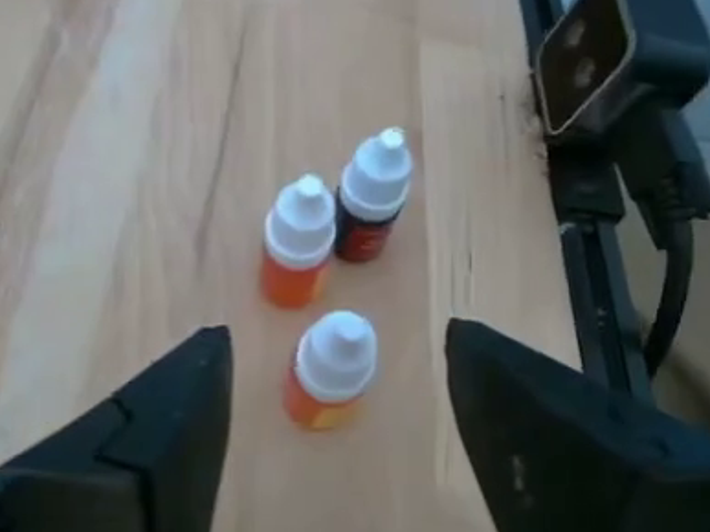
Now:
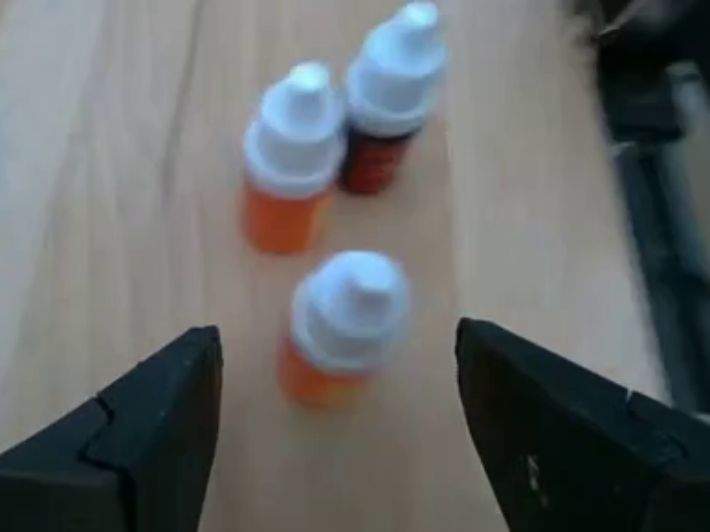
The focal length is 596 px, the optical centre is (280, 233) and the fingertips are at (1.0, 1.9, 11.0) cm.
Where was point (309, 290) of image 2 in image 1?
[310, 337]
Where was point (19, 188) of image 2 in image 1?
[87, 254]
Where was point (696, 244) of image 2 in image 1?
[630, 307]
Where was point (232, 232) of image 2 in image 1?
[252, 288]
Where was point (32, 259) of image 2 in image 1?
[97, 309]
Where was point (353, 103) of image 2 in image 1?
[345, 198]
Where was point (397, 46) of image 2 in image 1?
[378, 159]
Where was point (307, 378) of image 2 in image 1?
[305, 405]
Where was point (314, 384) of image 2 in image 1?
[311, 409]
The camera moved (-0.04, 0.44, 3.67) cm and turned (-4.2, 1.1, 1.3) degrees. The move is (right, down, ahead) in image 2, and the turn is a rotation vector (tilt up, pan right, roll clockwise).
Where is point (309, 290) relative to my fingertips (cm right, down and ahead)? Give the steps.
Same point in image 1: (310, 337)
Lens distortion: small
Corrected for the turn = (310, 337) rotated by (4.2, -1.1, -1.3) degrees = (300, 292)
Disparity in x = 300 - 309 = -9 px, too small to triangulate
Depth by eye ~ 8.9 cm
Right of the camera = (x - centre x) * depth / focal length = (309 - 280) * 8.9 / 596 = 0.4 cm
Down from the camera = (y - centre y) * depth / focal length = (290 - 233) * 8.9 / 596 = 0.9 cm
Offset = (right, down, depth) - fingertips = (0.4, 0.9, 8.9) - (1.0, 1.9, 11.0) = (-0.6, -1.0, -2.1) cm
Between the fingers? maybe
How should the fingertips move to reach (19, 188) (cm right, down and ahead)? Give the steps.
Same point in image 1: (87, 254)
Lens distortion: small
Corrected for the turn = (87, 254) rotated by (4.2, -1.1, -1.3) degrees = (74, 215)
Disparity in x = 74 - 19 = 55 px
Pixels from centre = 74 - 280 = -206 px
Depth = (focal length * move right - pixels from centre * move ahead) / disparity = (596 * (-0.04) - (-206) * 3.67) / 55 = (-23.84 - (-756.02)) / 55 = 732.18 / 55 = 13.3 cm
Right of the camera = (x - centre x) * depth / focal length = (19 - 280) * 13.3 / 596 = -5.8 cm
Down from the camera = (y - centre y) * depth / focal length = (188 - 233) * 13.3 / 596 = -1.0 cm
Offset = (right, down, depth) - fingertips = (-5.8, -1.0, 13.3) - (1.0, 1.9, 11.0) = (-6.8, -2.9, 2.3) cm
Between the fingers? no
